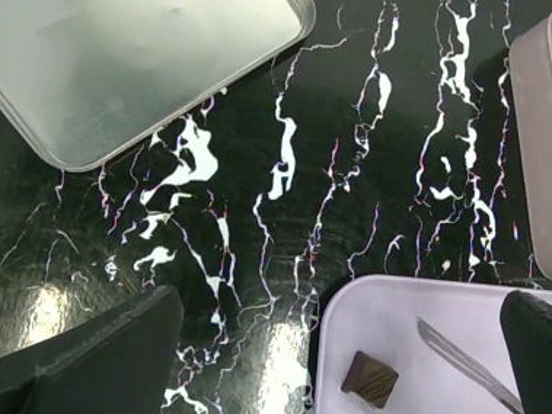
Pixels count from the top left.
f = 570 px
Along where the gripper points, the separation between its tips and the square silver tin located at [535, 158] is eight inches.
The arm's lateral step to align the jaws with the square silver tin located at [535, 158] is five inches to the right.
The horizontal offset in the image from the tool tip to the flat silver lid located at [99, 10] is six inches to the left.
